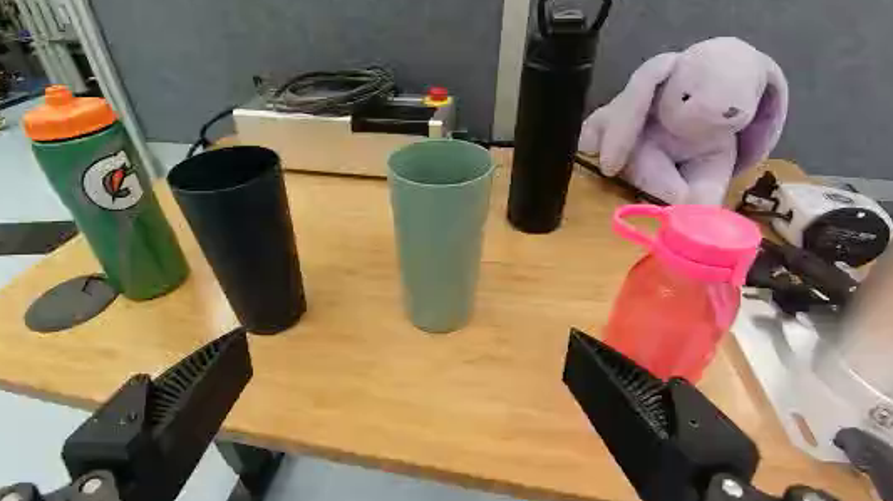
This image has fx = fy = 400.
**Using clock directions with 12 straight ahead, is the black cup nearer 9 o'clock or 3 o'clock for someone behind the camera facing the same way?**
9 o'clock

**From the camera's view, does putting your hand on the left side of the black bottle at pixel [558, 56] and pushing move the black bottle at pixel [558, 56] toward the black cup?**
no

**If a gradient fades the image to black at its top edge, which of the black bottle at pixel [558, 56] or the black cup would be dimmed more?**
the black bottle

